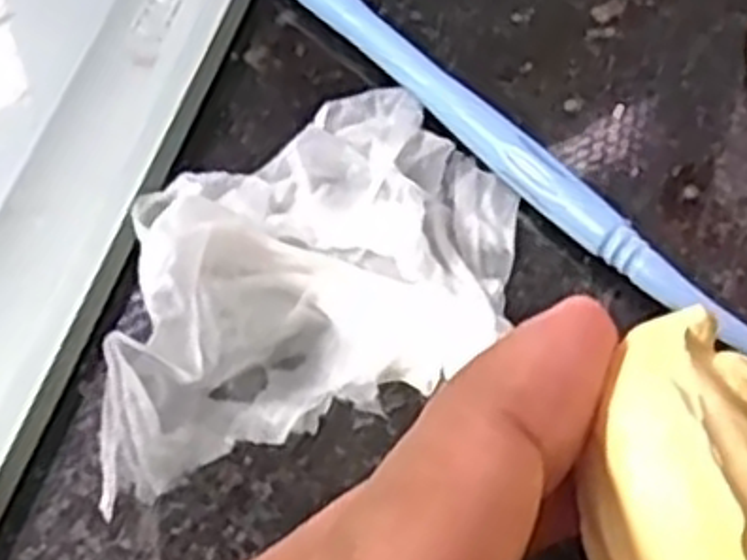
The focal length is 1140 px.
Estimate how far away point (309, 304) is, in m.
0.136
